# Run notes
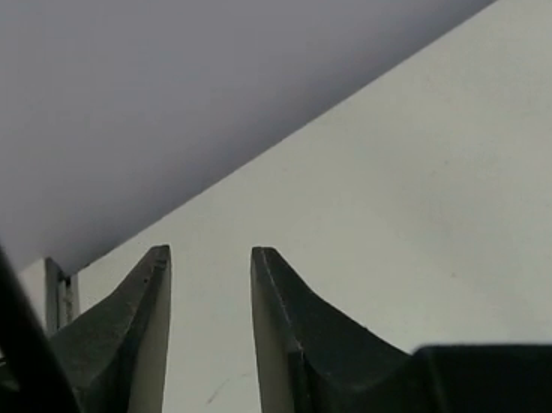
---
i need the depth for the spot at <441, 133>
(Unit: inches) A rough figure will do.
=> Roughly 22 inches
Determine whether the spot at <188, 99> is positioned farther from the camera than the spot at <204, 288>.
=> Yes
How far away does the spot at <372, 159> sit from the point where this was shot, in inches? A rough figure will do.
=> Roughly 23 inches
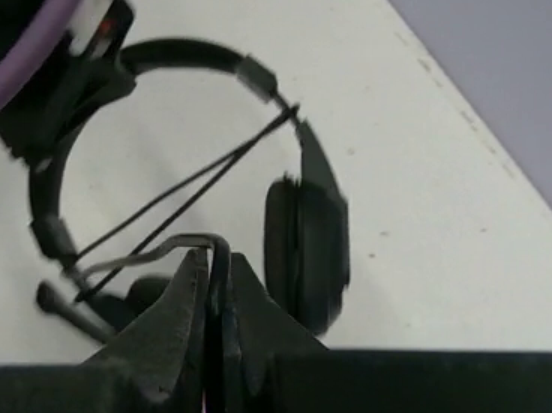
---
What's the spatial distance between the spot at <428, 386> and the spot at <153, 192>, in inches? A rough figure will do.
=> Roughly 21 inches
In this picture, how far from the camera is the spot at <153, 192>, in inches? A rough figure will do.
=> Roughly 21 inches
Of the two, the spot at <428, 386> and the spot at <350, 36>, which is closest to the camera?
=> The spot at <428, 386>
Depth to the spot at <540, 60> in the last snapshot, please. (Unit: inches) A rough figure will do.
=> Roughly 23 inches
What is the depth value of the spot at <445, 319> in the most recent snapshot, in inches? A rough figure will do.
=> Roughly 23 inches
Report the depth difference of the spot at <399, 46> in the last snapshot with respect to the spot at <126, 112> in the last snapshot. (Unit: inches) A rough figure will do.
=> Roughly 4 inches
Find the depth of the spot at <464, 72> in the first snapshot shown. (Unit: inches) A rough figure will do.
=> Roughly 24 inches
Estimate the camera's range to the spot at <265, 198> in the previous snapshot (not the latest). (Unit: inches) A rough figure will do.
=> Roughly 24 inches
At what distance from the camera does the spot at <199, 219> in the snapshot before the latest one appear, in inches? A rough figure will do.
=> Roughly 25 inches
